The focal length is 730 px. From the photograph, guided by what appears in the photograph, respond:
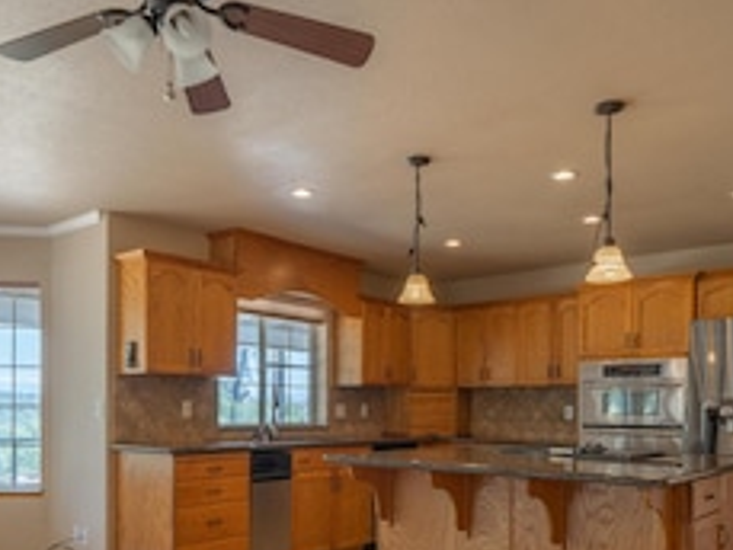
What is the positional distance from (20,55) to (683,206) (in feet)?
13.9

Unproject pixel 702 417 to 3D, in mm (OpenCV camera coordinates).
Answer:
(2407, 1088, 5284)

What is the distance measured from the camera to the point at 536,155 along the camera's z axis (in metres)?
4.11

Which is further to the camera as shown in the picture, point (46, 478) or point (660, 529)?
point (46, 478)

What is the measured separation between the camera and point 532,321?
7.01 meters

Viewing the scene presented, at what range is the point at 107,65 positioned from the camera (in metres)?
3.03

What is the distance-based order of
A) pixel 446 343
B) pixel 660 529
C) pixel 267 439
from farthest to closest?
pixel 446 343, pixel 267 439, pixel 660 529

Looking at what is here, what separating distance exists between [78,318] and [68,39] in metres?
3.54

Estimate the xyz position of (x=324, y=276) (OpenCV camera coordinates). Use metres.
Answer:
(-0.40, 0.09, 6.55)

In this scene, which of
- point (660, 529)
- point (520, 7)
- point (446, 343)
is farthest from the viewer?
point (446, 343)

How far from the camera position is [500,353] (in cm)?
717

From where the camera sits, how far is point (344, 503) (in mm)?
5929

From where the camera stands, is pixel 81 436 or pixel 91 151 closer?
pixel 91 151

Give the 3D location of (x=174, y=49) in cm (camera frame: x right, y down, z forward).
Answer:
(-56, -61, 218)

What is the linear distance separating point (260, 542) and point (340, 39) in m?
4.07

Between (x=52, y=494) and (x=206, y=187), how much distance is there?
2675 millimetres

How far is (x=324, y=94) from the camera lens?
330 centimetres

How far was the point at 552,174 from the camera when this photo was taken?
4.44 meters

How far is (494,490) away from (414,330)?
3759mm

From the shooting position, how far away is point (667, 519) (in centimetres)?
308

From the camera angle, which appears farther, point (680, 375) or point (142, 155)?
point (680, 375)

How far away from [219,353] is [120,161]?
185 cm

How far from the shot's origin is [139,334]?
5040mm
